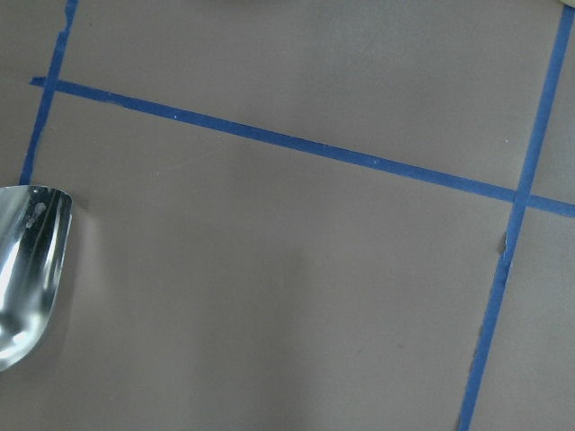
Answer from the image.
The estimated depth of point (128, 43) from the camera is 13.9 inches.
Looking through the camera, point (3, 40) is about 14.2 inches away.
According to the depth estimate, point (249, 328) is 13.5 inches from the camera.
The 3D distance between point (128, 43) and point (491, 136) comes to 12.3 inches.
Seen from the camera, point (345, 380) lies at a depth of 13.3 inches.
